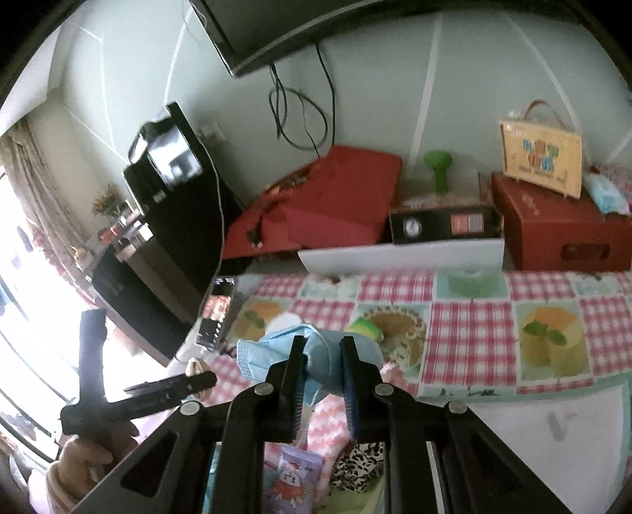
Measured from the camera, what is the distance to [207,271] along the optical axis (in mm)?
677

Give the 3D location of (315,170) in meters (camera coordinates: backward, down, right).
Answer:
(-0.529, -0.255, -0.013)

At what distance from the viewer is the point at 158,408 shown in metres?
0.144

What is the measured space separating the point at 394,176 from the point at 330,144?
0.240 metres

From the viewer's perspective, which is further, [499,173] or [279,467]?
[499,173]

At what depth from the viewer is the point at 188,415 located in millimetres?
60

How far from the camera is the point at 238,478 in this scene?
3.9 cm

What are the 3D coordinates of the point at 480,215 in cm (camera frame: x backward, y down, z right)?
(-31.6, -10.2, 25.5)

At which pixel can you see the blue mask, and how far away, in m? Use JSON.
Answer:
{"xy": [324, 356], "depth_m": 0.107}

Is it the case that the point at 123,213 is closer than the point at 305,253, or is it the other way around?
the point at 305,253

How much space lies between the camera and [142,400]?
5.40 inches

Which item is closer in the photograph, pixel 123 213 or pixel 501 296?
pixel 501 296

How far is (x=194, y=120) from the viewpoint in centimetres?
68.1

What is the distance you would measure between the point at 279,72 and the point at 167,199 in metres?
0.484

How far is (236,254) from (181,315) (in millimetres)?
436

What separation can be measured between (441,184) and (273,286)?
0.478 m

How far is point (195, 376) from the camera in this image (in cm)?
20.0

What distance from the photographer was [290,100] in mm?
542
